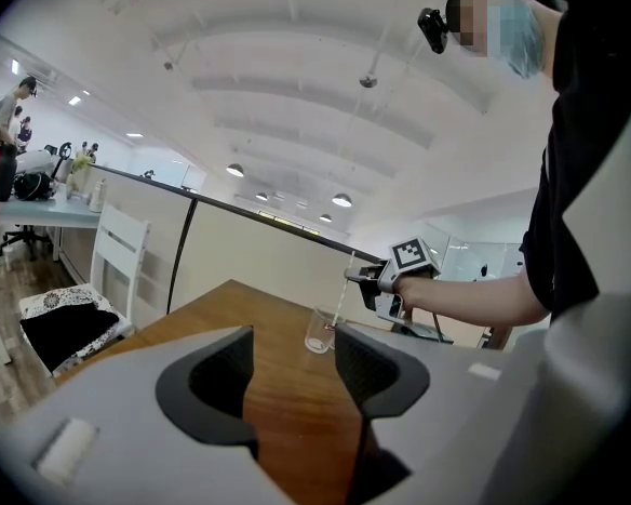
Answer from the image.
cup (x, y): (319,330)
lens-to-spot at (393,320) distance: 26.8 cm.
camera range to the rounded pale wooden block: Not in this picture.
